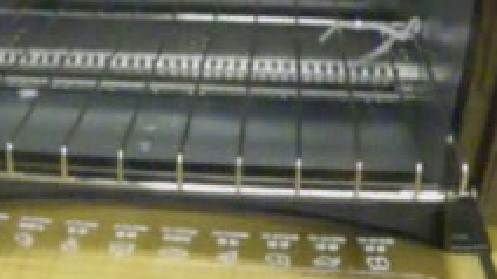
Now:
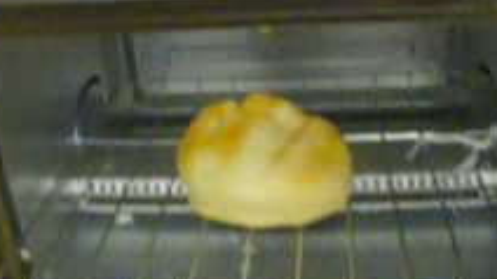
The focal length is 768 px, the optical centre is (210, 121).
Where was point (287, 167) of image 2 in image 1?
moved
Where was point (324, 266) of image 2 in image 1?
[215, 140]
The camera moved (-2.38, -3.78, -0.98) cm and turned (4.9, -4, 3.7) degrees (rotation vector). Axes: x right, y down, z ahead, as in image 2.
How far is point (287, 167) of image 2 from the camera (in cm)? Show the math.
Match in image 1: it moved, so can't triangulate
Depth ≈ 30.0 cm
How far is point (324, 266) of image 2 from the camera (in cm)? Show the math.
Match in image 1: (215, 140)
Lens distortion: too large to triangulate
Depth ≈ 33.5 cm
